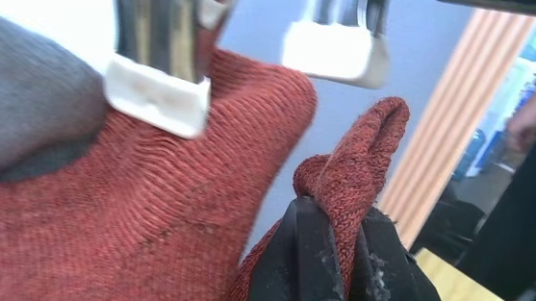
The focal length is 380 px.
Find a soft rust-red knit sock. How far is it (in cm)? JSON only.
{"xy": [116, 247], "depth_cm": 7.1}
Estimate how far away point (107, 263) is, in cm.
7.1
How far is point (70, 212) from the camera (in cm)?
7.5
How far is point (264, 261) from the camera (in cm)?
6.6
